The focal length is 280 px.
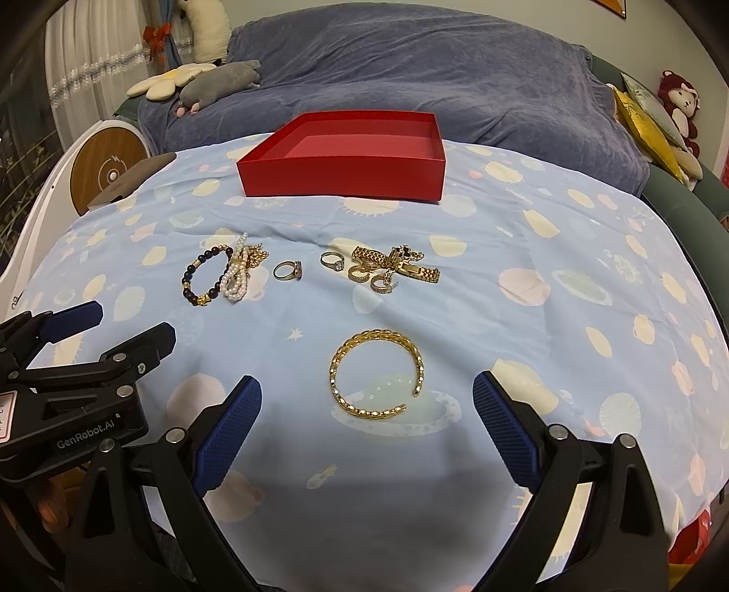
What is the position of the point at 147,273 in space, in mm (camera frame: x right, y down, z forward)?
(-233, -23, 235)

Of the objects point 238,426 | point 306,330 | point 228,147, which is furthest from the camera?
point 228,147

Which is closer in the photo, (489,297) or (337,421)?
(337,421)

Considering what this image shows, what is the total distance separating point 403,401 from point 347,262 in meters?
0.126

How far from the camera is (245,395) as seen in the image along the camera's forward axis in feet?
0.314

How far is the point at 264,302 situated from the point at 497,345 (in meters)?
0.174

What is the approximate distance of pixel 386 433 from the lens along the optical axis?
0.473ft

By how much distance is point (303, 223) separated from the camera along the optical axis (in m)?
0.268

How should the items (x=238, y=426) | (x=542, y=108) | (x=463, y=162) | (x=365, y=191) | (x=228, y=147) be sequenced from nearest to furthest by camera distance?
1. (x=238, y=426)
2. (x=365, y=191)
3. (x=463, y=162)
4. (x=228, y=147)
5. (x=542, y=108)

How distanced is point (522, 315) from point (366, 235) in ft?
0.503

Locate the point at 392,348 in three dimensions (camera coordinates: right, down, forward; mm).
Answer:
(18, 34, 180)

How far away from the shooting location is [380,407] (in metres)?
0.155

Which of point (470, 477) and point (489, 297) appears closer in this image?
point (470, 477)

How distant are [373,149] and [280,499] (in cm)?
45.1

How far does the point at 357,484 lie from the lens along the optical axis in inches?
4.91

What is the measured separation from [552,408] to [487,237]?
0.579 feet

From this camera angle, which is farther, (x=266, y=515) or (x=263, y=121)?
(x=263, y=121)

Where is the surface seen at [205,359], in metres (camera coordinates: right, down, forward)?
(-0.114, 0.046, 0.174)

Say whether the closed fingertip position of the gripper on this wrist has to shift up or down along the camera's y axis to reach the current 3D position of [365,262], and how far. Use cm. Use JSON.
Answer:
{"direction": "up", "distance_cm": 6.4}

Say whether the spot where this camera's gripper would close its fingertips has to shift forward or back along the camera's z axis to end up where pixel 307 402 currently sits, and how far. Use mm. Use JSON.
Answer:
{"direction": "forward", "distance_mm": 27}

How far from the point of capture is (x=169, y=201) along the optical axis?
337 millimetres

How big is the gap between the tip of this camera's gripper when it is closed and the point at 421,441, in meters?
0.056

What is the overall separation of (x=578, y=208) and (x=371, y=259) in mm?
330

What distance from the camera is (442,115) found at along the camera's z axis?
0.737m

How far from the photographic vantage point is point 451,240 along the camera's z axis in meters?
0.252

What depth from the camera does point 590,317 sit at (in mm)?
188

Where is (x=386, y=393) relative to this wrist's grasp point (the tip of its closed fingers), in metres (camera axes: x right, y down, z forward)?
(0.012, 0.022, 0.031)
